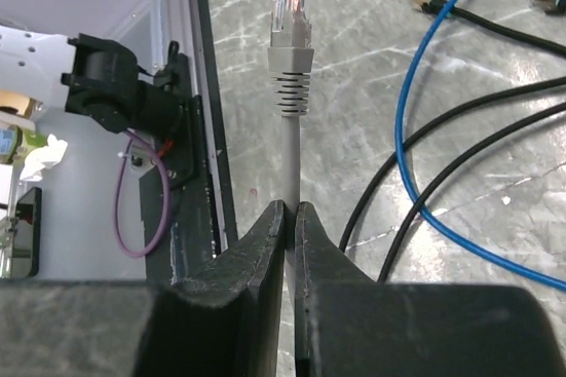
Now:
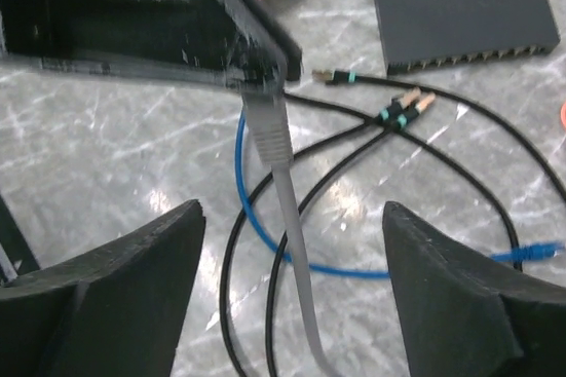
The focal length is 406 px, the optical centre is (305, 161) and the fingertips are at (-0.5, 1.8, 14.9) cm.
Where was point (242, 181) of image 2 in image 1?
[403, 117]
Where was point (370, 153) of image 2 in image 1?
out of view
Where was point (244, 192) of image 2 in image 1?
[402, 130]
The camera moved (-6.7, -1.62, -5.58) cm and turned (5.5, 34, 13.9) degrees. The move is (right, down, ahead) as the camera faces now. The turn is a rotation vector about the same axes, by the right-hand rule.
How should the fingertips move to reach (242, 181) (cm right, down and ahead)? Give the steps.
Same point in image 1: (403, 117)
Lens distortion: small
With the camera's turn undone = (403, 117) rotated by (-5.5, -34, -13.9) degrees = (147, 164)
Parallax in x = 147 - 242 = -95 px
Pixels from centre = 147 - 305 = -158 px
Depth = (focal length × move right - pixels from centre × move ahead) / parallax = (406 × (-6.7) - (-158) × (-5.58)) / (-95) = (-2720.2 - 881.64) / (-95) = -3601.84 / (-95) = 37.9 cm
Right of the camera = (x - centre x) × depth / focal length = (242 - 305) × 37.9 / 406 = -5.9 cm
Down from the camera = (y - centre y) × depth / focal length = (181 - 161) × 37.9 / 406 = 1.9 cm
From the fingertips = (right, down, depth) - fingertips = (-5.9, 1.9, 37.9) - (-0.5, 1.8, 14.9) = (-5.4, 0.1, 23.0) cm
If I closed now, would that point be between the fingertips? no
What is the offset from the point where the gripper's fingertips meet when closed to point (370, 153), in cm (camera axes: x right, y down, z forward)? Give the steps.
Same point in image 1: out of view, so can't triangulate
Depth by eye ≈ 38.5 cm
Right of the camera = (x - centre x) × depth / focal length = (370 - 305) × 38.5 / 406 = 6.2 cm
Down from the camera = (y - centre y) × depth / focal length = (153 - 161) × 38.5 / 406 = -0.8 cm
From the fingertips = (right, down, depth) - fingertips = (6.2, -0.8, 38.5) - (-0.5, 1.8, 14.9) = (6.7, -2.6, 23.6) cm
If I closed now, would that point be between the fingertips? no
